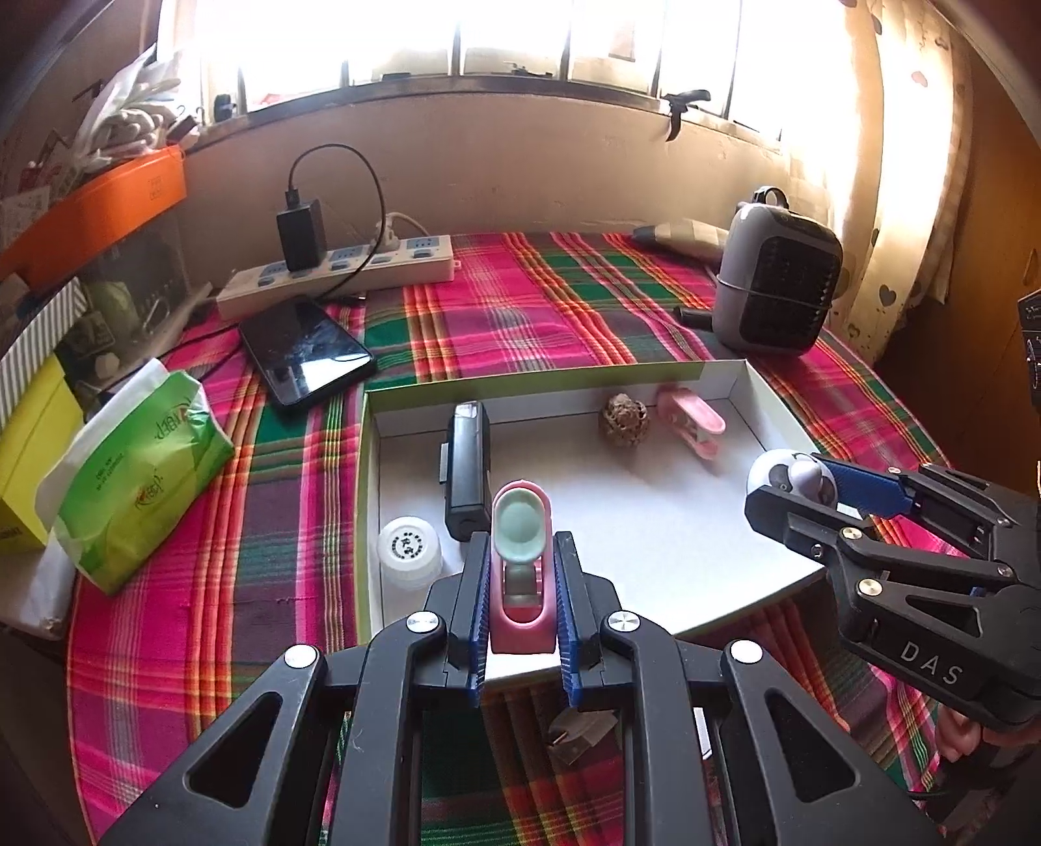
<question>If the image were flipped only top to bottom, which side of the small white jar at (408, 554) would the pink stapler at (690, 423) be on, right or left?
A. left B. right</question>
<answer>B</answer>
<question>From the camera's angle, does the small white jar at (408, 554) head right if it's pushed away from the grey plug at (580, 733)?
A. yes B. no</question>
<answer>B</answer>
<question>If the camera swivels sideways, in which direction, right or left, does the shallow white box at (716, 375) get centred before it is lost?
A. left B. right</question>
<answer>B</answer>
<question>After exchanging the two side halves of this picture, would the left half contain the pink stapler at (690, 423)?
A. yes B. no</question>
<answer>A</answer>
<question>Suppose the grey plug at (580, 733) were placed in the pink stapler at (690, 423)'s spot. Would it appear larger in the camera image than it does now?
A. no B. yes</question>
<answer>A</answer>
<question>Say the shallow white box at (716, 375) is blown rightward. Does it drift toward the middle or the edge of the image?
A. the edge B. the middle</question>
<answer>A</answer>
